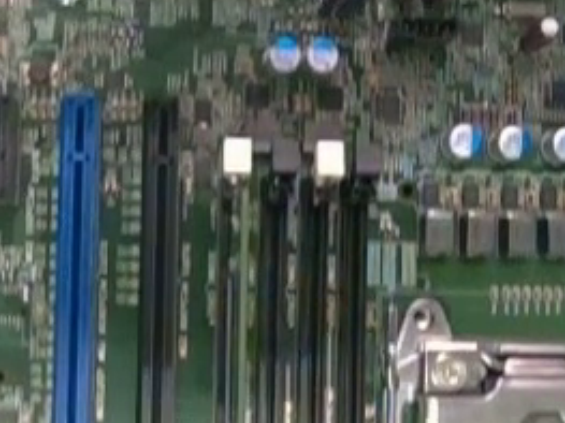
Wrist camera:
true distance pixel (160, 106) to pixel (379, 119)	0.06 m.
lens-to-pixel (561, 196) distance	0.23 m.
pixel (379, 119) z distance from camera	0.22 m.
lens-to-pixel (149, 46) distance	0.22 m.
